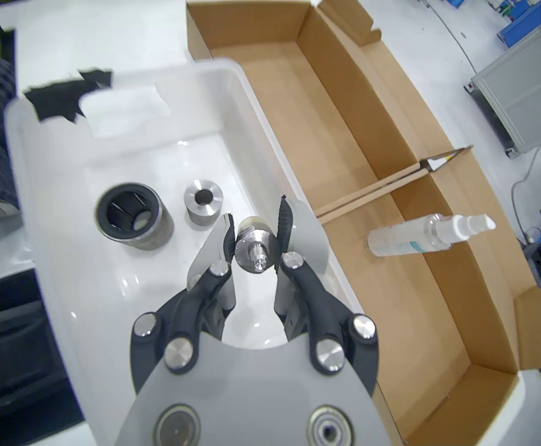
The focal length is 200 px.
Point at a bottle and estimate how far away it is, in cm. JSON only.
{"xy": [431, 232], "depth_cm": 20.0}
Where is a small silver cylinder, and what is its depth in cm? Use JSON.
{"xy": [203, 197], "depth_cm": 20.9}
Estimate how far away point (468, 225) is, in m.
0.17
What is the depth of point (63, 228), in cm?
20.7
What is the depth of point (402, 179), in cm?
25.1
